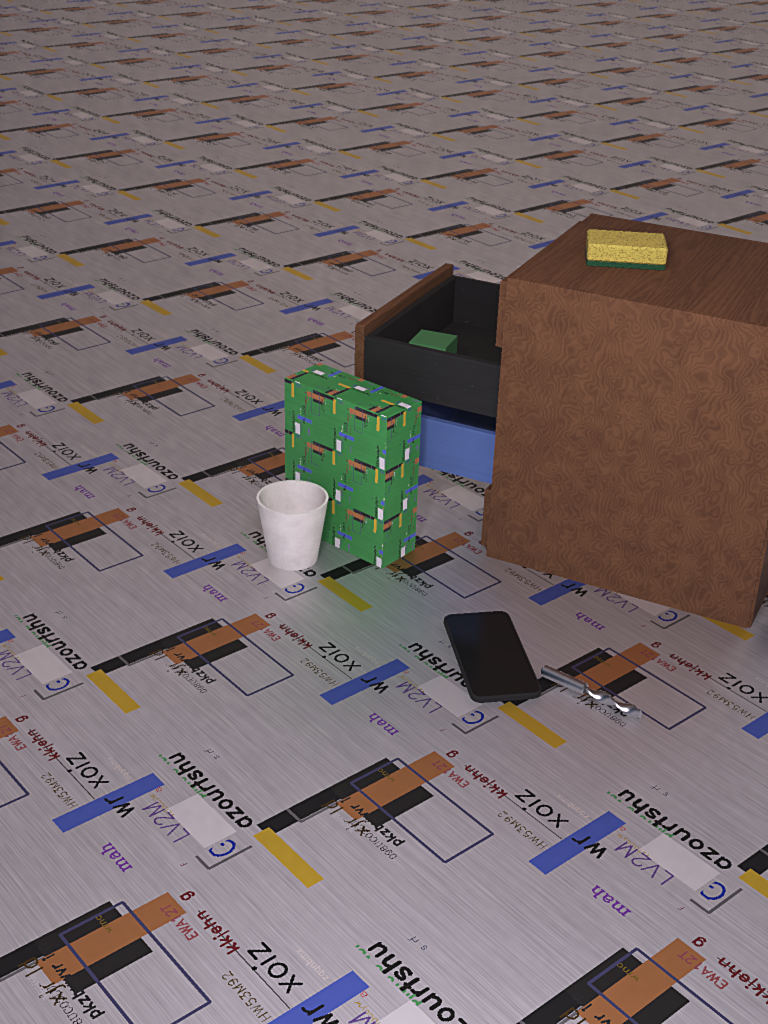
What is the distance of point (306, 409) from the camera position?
5.246 ft

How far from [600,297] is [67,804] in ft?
2.439

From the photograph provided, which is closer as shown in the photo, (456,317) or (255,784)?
(255,784)

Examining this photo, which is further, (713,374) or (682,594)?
(682,594)

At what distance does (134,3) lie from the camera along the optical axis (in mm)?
5053

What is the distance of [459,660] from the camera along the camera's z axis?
1443 mm

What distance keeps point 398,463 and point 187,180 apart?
1678 mm

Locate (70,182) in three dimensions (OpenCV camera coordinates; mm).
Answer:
(-692, -727, 2985)

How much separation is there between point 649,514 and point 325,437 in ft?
1.265

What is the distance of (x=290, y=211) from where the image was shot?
112.02 inches

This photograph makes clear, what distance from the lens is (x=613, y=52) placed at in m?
4.482

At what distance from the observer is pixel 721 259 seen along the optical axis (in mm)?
1548

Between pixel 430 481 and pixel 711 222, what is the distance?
4.441 feet

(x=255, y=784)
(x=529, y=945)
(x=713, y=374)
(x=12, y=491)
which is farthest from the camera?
(x=12, y=491)

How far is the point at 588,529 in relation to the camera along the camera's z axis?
61.56 inches

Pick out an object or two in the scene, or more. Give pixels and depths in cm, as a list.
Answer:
- box (356, 459): 157.3 cm

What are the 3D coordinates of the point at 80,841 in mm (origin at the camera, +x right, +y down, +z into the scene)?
(-269, 292, 1200)

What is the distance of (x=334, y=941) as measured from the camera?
1.108 m
